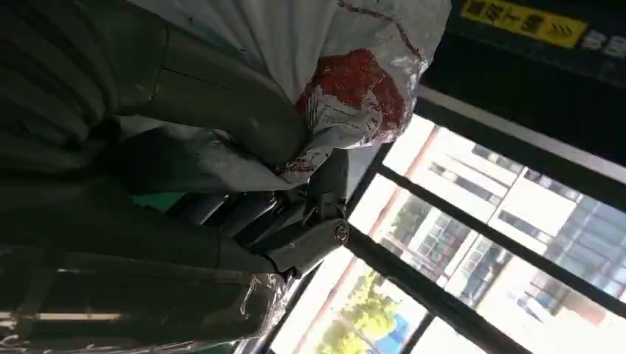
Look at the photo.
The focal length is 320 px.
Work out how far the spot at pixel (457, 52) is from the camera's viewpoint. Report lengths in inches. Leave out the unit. 11.4
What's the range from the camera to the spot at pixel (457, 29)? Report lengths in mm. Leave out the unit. 291
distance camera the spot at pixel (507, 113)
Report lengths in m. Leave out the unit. 0.266
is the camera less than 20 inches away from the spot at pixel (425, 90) yes
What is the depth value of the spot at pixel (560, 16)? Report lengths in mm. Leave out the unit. 255
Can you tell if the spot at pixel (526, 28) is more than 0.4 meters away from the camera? no
